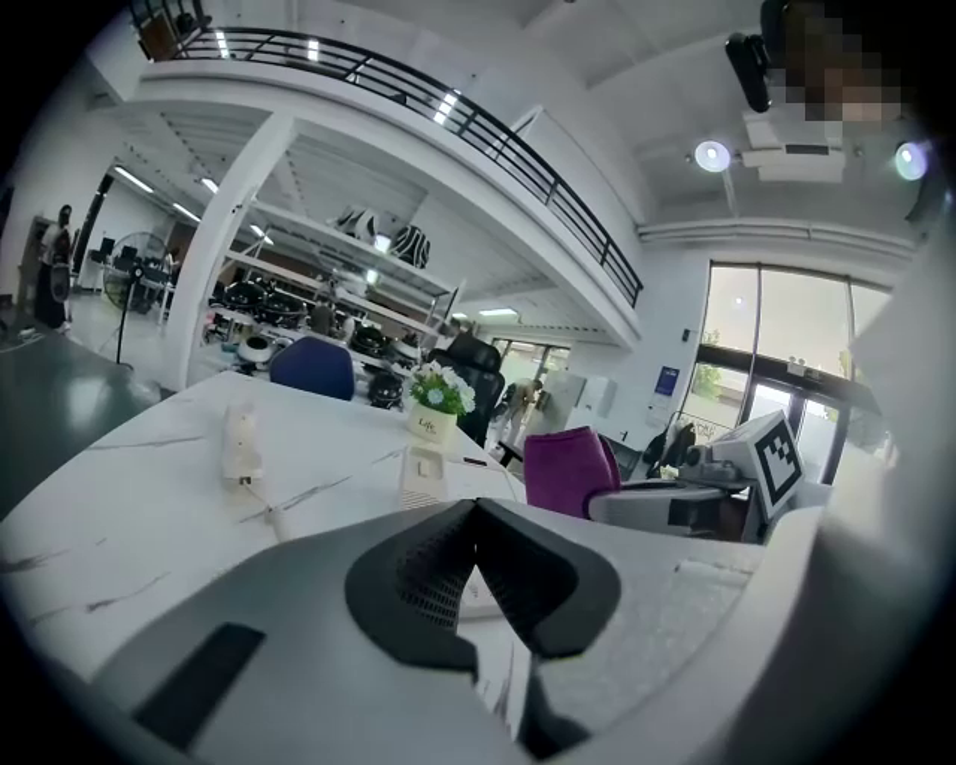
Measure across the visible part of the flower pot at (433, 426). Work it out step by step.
Actual size ~ 11.6 cm
Edge pixels: (409, 416), (453, 432)
Apparent size = sqrt((453 - 409)**2 + (432 - 416)**2) = 47 px
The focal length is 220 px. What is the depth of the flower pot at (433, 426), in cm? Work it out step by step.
Distance from the camera = focal length * actual size / apparent size = 220 * 11.6 / 47 = 54.3 cm
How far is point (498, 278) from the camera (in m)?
3.61
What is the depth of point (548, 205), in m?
2.22
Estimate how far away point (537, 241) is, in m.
2.04
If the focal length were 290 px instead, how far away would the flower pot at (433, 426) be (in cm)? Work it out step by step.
Distance from the camera = focal length * actual size / apparent size = 290 * 11.6 / 47 = 71.6 cm
